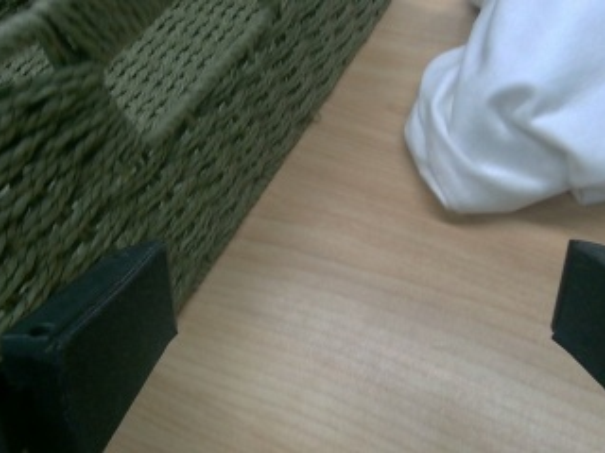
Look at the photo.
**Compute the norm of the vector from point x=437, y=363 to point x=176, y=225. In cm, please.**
Roughly 11.6cm in a straight line.

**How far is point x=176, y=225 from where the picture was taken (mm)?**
Somewhere near 163mm.

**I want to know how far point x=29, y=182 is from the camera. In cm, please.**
It's roughly 10.9cm from the lens.

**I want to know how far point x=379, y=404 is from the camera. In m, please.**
It's roughly 0.155m from the lens.

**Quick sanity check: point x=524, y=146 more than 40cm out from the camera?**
Nope.

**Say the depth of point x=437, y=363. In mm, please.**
It's 160mm away.

